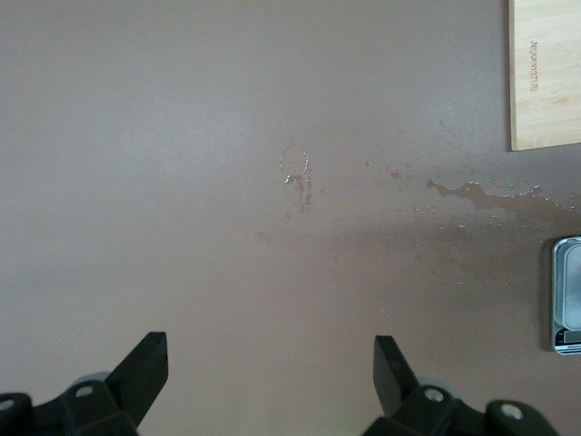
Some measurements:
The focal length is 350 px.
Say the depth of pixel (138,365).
Approx. 12.2 cm

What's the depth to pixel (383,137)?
Approx. 55.3 cm

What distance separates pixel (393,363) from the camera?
Approx. 12.4 cm

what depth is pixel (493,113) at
Approx. 54.0 cm

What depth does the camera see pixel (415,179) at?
Approx. 56.3 cm

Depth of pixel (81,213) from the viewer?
Approx. 59.2 cm

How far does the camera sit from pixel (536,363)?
Approx. 61.5 cm

